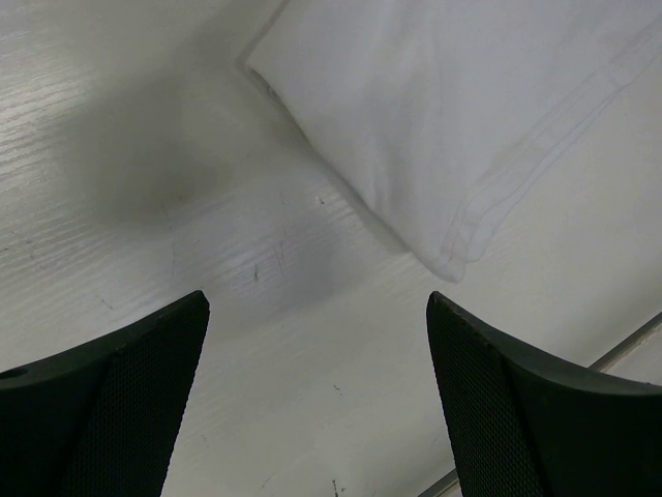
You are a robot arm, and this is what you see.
Along the depth axis, point x=331, y=335 lies beyond point x=301, y=128 by 5 cm.
In this image, the depth of point x=498, y=29 is roughly 21 cm.
In the comparison between point x=384, y=370 and point x=302, y=35, the closer to the camera is point x=302, y=35.
Seen from the camera, point x=434, y=154 lies at a depth of 22 cm.
The estimated distance from point x=498, y=29 to point x=301, y=128 is 12 cm.
